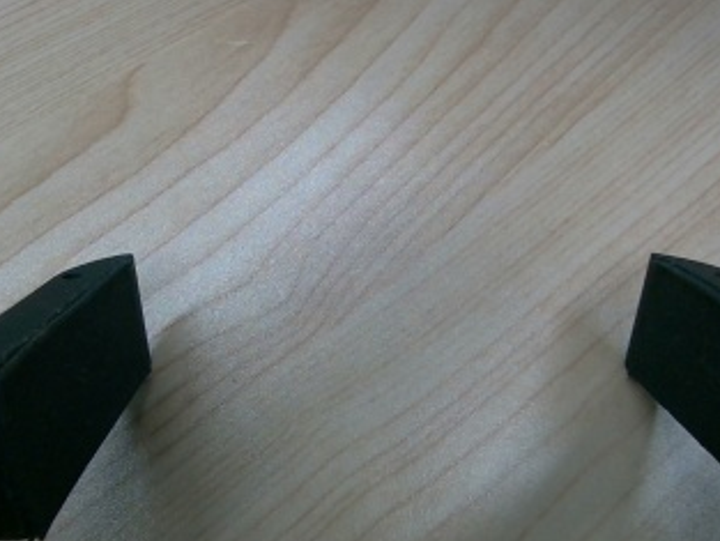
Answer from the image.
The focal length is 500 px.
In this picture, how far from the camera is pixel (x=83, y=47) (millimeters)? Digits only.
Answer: 130
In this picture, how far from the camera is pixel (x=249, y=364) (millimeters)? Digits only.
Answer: 99
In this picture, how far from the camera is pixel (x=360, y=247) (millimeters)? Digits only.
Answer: 109
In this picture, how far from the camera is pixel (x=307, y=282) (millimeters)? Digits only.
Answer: 106
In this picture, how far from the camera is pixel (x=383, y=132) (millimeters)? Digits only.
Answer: 121
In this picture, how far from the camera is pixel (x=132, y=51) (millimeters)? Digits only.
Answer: 129
